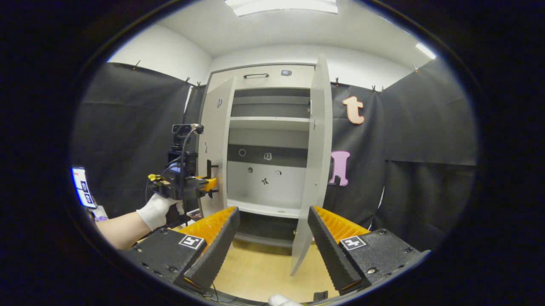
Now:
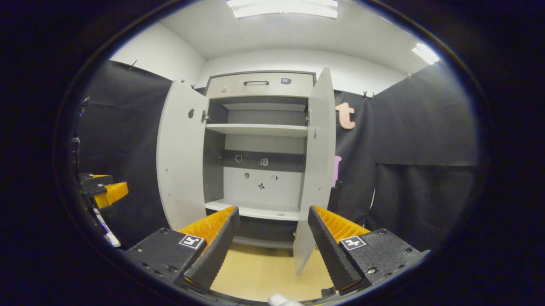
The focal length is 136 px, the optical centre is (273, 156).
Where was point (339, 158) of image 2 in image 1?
[347, 154]
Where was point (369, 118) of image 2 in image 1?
[378, 113]
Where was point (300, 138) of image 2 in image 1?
[304, 132]
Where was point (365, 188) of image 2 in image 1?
[374, 186]
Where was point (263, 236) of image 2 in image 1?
[263, 233]
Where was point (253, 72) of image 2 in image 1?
[253, 66]
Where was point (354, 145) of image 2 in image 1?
[363, 141]
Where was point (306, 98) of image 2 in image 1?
[308, 90]
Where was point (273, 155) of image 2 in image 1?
[276, 149]
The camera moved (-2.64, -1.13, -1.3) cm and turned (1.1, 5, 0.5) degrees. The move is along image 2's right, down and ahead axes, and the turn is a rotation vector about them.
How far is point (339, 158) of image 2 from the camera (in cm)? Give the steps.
Match in image 1: (347, 154)
Lens distortion: too large to triangulate
Depth ≈ 52.3 cm
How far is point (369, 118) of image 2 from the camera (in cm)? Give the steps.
Match in image 1: (378, 113)
Lens distortion: too large to triangulate
Depth ≈ 52.2 cm
